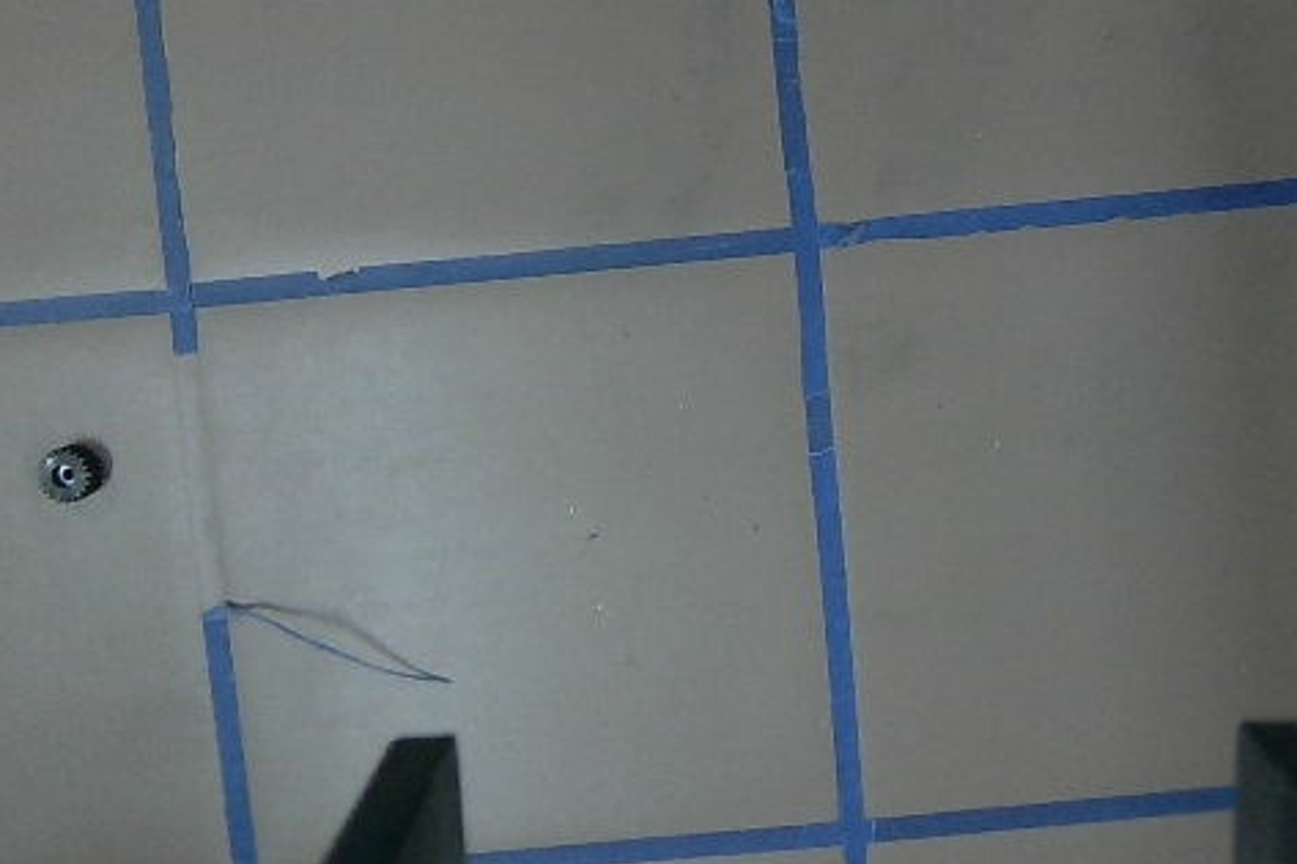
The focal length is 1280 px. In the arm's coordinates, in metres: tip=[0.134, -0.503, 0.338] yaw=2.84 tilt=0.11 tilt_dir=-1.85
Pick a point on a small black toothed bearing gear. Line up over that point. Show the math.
Small black toothed bearing gear: pixel (72, 470)
Where the gripper would land: (783, 446)
Offset right in the picture ~ -0.281 m
Offset up in the picture ~ -0.003 m
Picture right, in the arm's axes = (cos(yaw), sin(yaw)) = (cos(2.84), sin(2.84)) = (-0.955, 0.297)
Picture up, in the arm's axes = (-sin(yaw), cos(yaw)) = (-0.297, -0.955)
Move = offset right * picture right + offset up * picture up = -0.281 * (-0.955, 0.297) + (-0.003) * (-0.297, -0.955) = (0.269, -0.081) m
Goal = tip + move = (0.134, -0.503) + (0.269, -0.081) = (0.403, -0.584) m
Length of the move = sqrt(0.269**2 + (-0.081)**2) = 0.281 m
Already lined up (within 0.02 m)? 0.281 >= 0.02, so no
